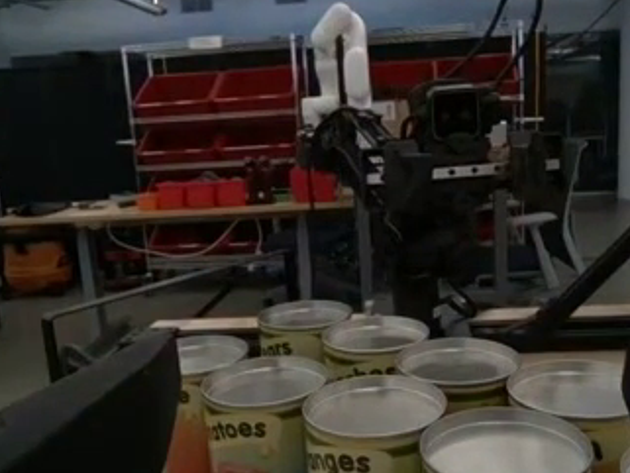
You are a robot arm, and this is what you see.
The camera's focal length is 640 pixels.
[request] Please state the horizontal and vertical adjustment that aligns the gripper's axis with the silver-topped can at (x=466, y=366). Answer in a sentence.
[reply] It's 45 millimeters right and 108 millimeters down.
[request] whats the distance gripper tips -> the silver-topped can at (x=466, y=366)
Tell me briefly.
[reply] About 229 millimeters from the silver-topped can at (x=466, y=366).
